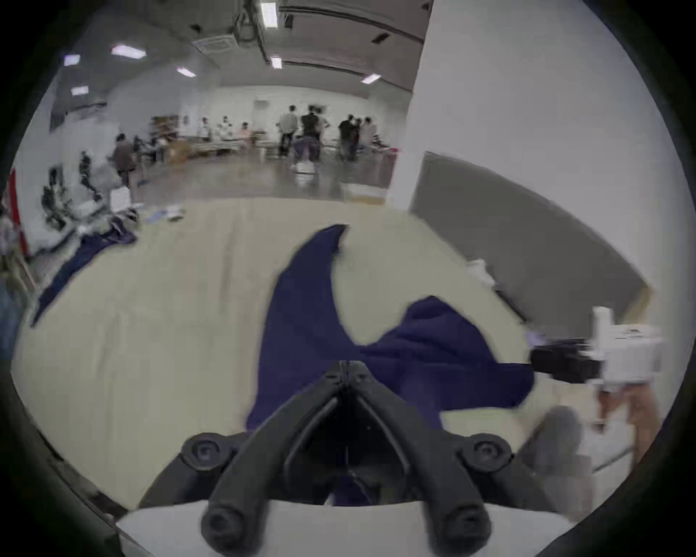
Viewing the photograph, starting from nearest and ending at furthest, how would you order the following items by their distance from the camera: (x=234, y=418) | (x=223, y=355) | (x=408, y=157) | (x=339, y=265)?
(x=234, y=418)
(x=223, y=355)
(x=339, y=265)
(x=408, y=157)

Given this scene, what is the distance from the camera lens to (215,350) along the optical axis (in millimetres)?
314

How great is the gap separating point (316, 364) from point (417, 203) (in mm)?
1018

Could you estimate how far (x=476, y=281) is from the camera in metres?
0.669

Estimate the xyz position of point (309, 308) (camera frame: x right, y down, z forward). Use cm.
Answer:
(-8.4, 6.1, 43.4)

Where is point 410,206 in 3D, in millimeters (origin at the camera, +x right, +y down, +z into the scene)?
(362, -425, 1118)

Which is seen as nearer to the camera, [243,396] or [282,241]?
[243,396]

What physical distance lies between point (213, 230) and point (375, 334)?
654mm

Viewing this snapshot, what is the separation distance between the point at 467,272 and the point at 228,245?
86.0cm

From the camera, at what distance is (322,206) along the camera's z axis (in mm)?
1005

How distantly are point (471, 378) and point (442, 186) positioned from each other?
2.801ft

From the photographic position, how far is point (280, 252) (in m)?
0.594

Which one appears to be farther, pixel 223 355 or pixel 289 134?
pixel 289 134

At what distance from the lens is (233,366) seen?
0.302 m

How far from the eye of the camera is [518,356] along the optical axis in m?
0.423

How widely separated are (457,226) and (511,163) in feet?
1.191

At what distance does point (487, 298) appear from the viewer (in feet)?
2.037

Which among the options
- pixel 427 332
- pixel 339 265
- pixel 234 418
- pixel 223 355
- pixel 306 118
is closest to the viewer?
pixel 234 418

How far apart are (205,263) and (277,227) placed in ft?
1.012

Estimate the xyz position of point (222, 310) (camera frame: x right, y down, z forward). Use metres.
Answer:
(-0.270, 0.067, 0.385)

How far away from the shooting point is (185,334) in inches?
12.43

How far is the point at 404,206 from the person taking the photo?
1290 millimetres

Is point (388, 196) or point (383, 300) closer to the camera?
point (383, 300)
